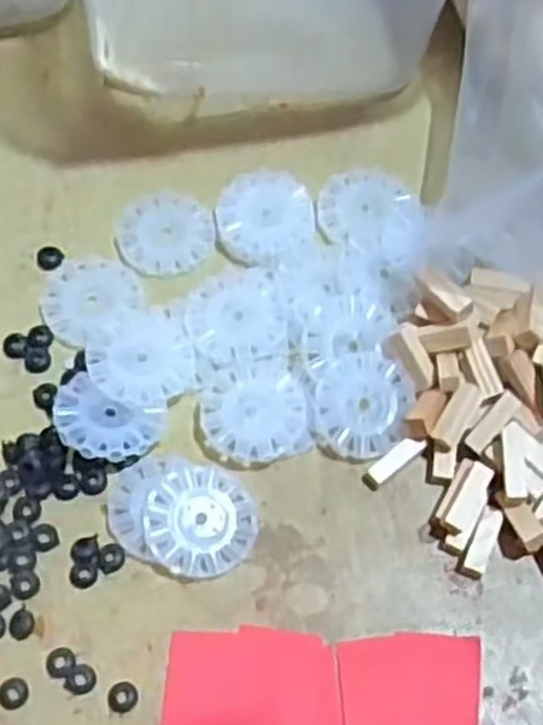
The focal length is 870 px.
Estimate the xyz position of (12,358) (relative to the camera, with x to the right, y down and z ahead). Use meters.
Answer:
(-0.101, -0.001, 0.353)

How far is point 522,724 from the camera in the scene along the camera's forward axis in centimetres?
28.1

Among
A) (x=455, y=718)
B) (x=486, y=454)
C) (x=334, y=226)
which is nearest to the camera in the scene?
(x=455, y=718)

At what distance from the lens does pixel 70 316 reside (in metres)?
0.356

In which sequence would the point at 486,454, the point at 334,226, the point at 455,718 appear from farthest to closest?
the point at 334,226
the point at 486,454
the point at 455,718

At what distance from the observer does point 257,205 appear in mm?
369

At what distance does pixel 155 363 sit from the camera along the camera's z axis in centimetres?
33.8

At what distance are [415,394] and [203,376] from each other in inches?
3.22

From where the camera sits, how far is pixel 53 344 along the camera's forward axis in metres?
0.354

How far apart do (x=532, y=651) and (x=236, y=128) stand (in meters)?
0.256

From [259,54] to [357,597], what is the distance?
25.5cm

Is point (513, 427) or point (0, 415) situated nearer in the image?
point (513, 427)

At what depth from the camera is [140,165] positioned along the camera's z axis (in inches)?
15.55

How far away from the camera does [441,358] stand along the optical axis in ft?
1.091

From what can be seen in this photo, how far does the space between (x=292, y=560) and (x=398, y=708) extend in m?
0.064

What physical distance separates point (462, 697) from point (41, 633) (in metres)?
0.148

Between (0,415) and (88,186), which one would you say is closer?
(0,415)

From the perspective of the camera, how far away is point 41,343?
13.95 inches

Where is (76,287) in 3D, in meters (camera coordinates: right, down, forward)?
(-0.078, -0.029, 0.363)

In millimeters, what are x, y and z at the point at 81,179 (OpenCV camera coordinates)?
(-80, -77, 392)

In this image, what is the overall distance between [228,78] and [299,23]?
1.90 inches

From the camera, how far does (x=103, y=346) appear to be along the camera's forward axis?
13.41 inches

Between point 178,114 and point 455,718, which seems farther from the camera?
point 178,114
